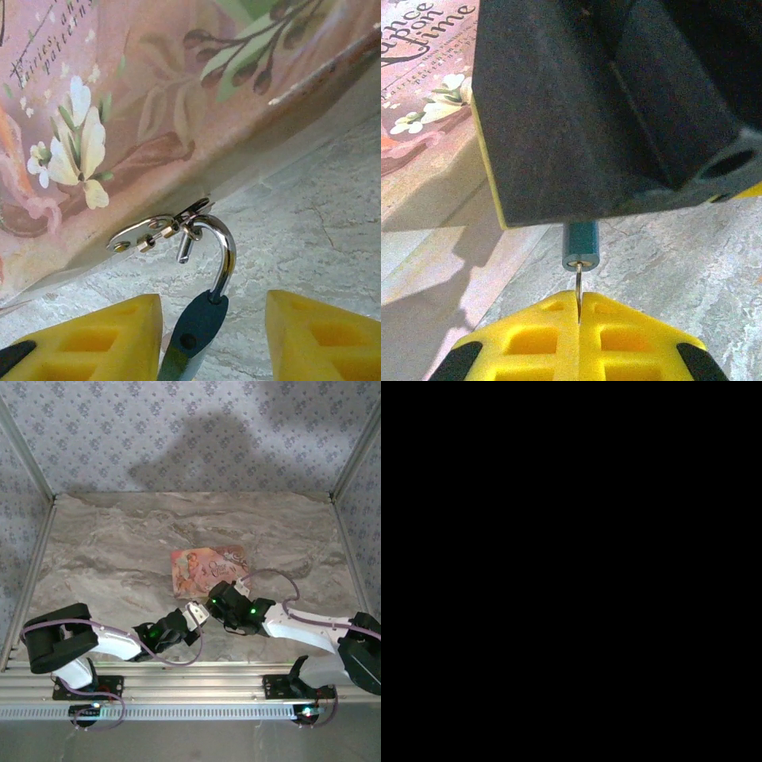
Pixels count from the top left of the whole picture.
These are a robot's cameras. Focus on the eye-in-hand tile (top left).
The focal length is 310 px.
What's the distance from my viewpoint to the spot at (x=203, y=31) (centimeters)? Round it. 6cm
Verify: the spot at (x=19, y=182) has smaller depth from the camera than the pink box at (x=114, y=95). No
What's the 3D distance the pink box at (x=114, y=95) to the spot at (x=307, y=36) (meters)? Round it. 0.04m
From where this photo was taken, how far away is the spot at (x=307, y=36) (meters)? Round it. 0.05m
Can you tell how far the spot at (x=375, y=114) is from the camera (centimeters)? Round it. 11cm
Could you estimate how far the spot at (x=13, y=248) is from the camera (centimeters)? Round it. 10cm
